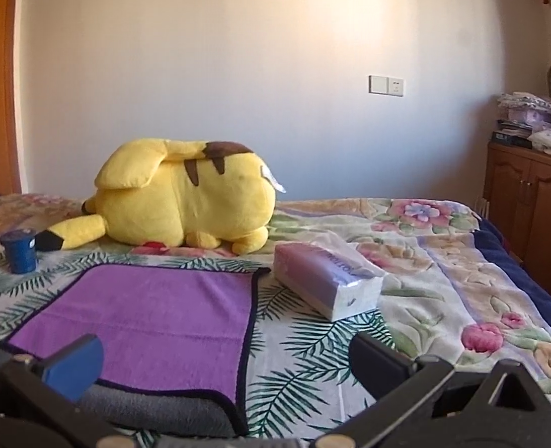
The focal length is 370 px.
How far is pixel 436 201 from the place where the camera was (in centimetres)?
102.6

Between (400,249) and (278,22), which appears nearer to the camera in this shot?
(400,249)

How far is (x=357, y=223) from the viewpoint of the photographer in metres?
0.920

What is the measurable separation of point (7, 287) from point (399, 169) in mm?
1652

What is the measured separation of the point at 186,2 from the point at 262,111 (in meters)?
0.648

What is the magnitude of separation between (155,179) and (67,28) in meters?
1.463

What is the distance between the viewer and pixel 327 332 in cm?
44.7

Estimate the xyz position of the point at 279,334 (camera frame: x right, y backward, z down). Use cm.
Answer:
(0.7, -43.5, 13.2)

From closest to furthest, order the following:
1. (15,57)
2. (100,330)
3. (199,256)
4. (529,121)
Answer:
1. (100,330)
2. (199,256)
3. (529,121)
4. (15,57)

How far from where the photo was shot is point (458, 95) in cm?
160.1

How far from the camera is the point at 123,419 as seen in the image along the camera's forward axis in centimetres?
26.8

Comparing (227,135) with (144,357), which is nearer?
(144,357)

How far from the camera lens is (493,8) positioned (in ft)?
4.752

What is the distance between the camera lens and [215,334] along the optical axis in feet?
1.372

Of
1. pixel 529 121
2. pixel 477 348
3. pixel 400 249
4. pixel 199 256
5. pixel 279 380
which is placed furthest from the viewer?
pixel 529 121

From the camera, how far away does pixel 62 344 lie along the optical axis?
0.363 meters

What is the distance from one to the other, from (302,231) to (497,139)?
4.426 ft

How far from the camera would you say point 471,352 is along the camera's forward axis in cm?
44.1

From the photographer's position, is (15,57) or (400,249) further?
(15,57)

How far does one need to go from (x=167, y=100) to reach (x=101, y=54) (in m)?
0.434

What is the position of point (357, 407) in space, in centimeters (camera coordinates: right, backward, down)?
(8.3, -32.1, 17.3)

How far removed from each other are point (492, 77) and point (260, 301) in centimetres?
176.7

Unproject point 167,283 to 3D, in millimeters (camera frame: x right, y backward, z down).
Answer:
(-158, -531, 88)
